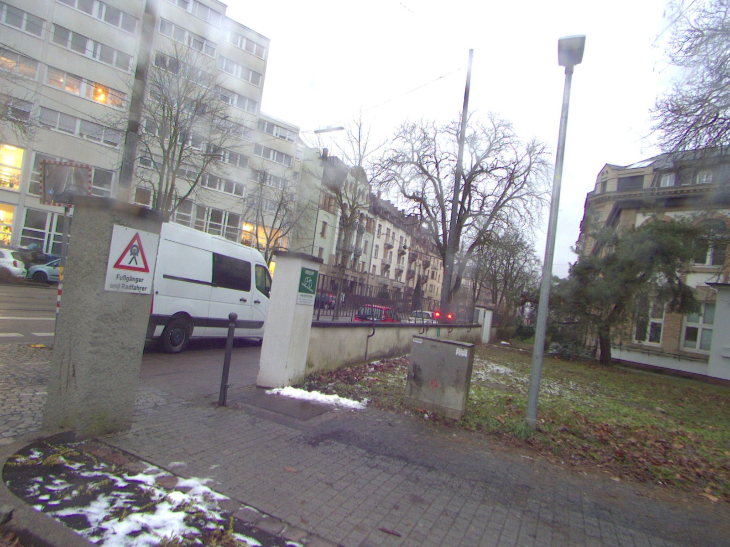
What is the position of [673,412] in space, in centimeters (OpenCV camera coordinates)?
(601, 262, 910)

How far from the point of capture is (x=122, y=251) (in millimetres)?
3596

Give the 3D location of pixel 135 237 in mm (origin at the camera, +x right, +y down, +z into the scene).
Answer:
(-1940, -291, 3701)

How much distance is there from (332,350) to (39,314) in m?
8.50

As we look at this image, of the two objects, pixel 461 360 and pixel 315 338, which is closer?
pixel 461 360

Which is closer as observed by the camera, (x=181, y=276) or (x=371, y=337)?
(x=181, y=276)

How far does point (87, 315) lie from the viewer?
342 cm

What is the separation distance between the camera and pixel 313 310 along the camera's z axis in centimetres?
669

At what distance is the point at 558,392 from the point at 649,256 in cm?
863

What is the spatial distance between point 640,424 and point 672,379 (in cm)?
1141

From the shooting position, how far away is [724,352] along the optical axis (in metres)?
18.0

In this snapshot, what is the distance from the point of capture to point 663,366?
19656 mm

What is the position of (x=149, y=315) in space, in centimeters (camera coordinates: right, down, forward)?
(-192, 36, 389)

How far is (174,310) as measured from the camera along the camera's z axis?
8168 mm

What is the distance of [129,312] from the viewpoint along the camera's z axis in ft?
12.2

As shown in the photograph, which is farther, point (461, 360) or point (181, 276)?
point (181, 276)

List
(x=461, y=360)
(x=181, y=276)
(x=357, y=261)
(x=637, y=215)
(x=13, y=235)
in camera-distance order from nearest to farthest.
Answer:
(x=461, y=360) → (x=181, y=276) → (x=637, y=215) → (x=13, y=235) → (x=357, y=261)

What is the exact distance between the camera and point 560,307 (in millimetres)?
17536

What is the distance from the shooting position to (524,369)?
12915 millimetres

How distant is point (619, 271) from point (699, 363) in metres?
5.87

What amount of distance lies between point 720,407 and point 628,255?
6033 millimetres

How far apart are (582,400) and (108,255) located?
859cm

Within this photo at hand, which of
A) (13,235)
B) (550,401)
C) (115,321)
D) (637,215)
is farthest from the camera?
(13,235)
